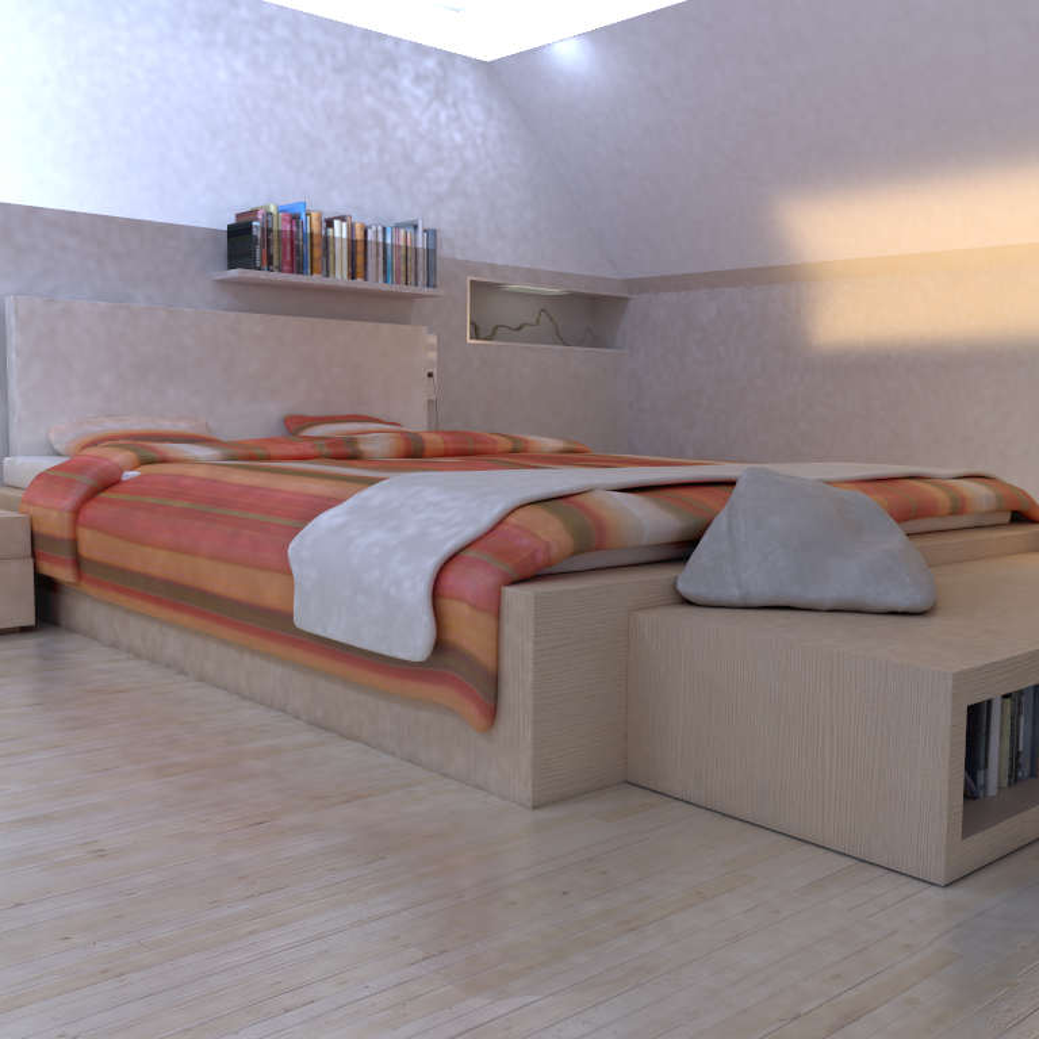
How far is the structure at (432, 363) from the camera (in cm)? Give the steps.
Endpoints: (432, 334), (431, 400)
Physical size ≈ 29.6 cm
Size in pixels = √((432 − 431)² + (400 − 334)²) = 66 px
Focal length ≈ 1200 px
Depth = focal length × physical size ÷ size in pixels = 1200 × 29.6 ÷ 66 = 538.2 cm
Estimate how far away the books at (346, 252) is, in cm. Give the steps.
Endpoints: (349, 214), (349, 279)
Physical size ≈ 26.1 cm
Size in pixels = 279 − 214 = 65 px
Depth = focal length × physical size ÷ size in pixels = 1200 × 26.1 ÷ 65 = 481.8 cm
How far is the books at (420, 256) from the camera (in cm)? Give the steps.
Endpoints: (413, 220), (433, 287)
Physical size ≈ 29.8 cm
Size in pixels = √((433 − 413)² + (287 − 220)²) = 70 px
Depth = focal length × physical size ÷ size in pixels = 1200 × 29.8 ÷ 70 = 510.9 cm
